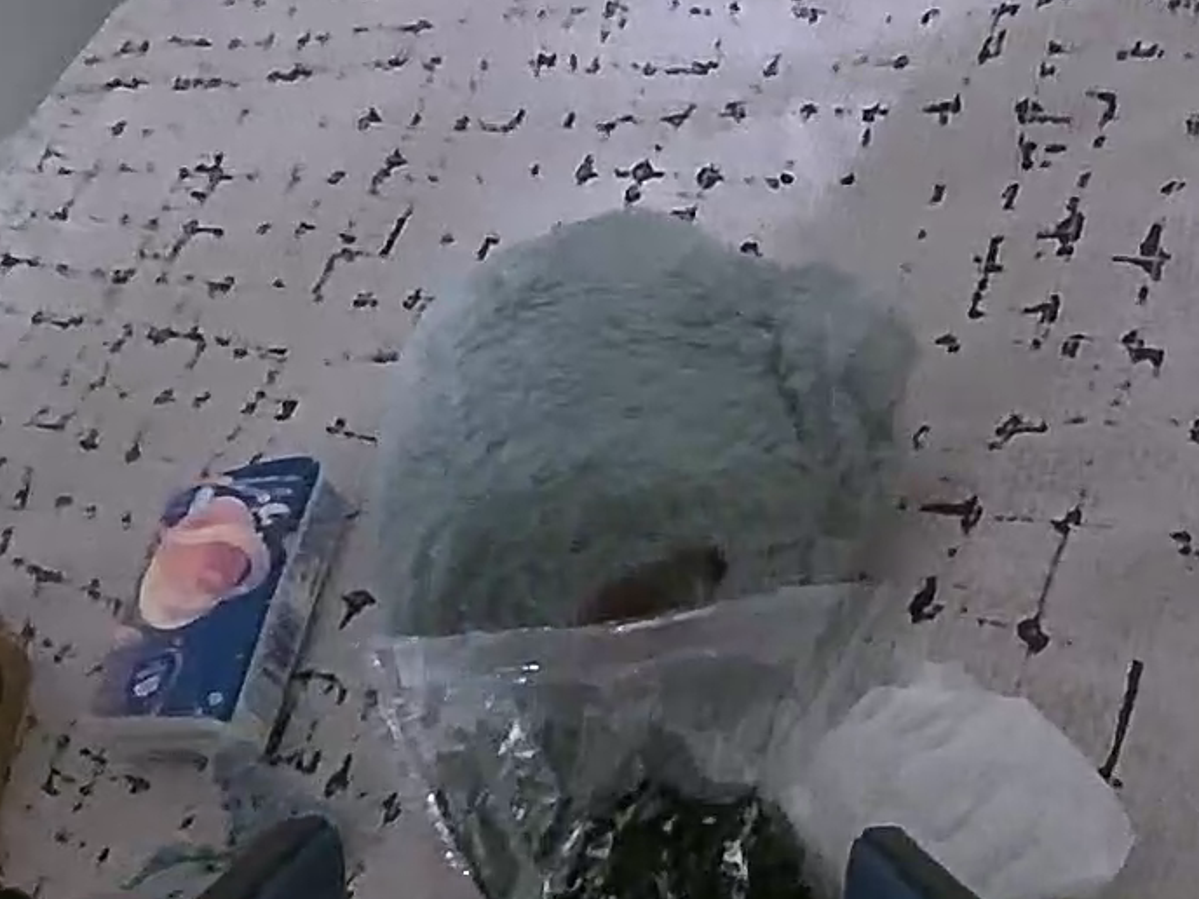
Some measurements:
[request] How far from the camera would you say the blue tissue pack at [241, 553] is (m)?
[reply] I'd estimate 0.294 m.
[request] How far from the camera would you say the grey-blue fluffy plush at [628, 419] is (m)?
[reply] I'd estimate 0.196 m.
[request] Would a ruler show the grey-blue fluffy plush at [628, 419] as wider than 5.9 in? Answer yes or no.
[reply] No.
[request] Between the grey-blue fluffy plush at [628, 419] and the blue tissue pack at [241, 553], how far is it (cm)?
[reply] About 13.3 cm.
